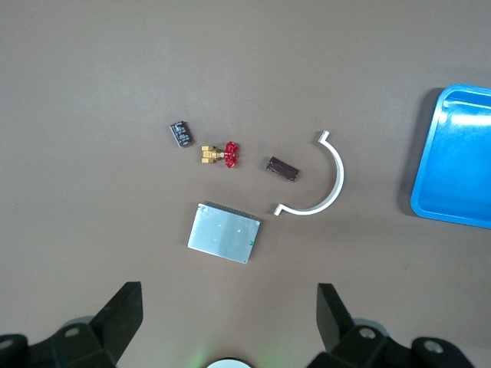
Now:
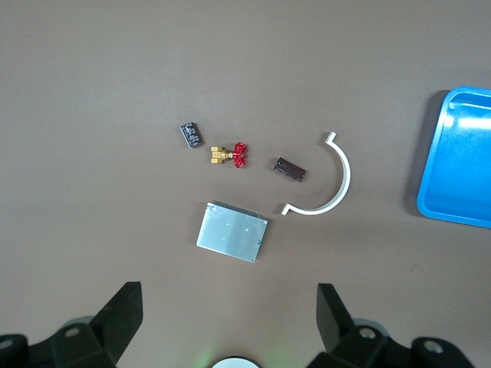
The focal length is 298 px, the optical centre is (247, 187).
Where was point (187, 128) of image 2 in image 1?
[177, 127]
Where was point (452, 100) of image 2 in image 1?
[446, 98]
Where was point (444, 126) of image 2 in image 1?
[438, 125]
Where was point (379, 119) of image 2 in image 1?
[373, 117]
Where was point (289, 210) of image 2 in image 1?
[282, 210]
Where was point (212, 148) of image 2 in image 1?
[203, 147]
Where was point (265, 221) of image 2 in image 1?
[258, 222]
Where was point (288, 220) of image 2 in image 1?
[280, 220]
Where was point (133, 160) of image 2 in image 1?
[122, 160]
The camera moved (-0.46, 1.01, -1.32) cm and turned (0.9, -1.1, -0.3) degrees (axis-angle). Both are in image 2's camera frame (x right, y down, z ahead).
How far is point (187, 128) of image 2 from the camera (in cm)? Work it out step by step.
Match in image 1: (177, 127)
Lens distortion: small
Without the rotation = (177, 127) rotated by (-0.9, 1.1, 0.3) degrees = (184, 132)
Parallax in y = 132 − 128 = 4 px, too small to triangulate
Depth ≈ 61.1 cm
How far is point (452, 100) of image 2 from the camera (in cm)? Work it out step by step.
Match in image 1: (446, 98)
Lens distortion: small
Without the rotation = (446, 98) rotated by (-0.9, 1.1, 0.3) degrees = (454, 103)
Parallax in y = 103 − 100 = 3 px, too small to triangulate
Depth ≈ 59.3 cm
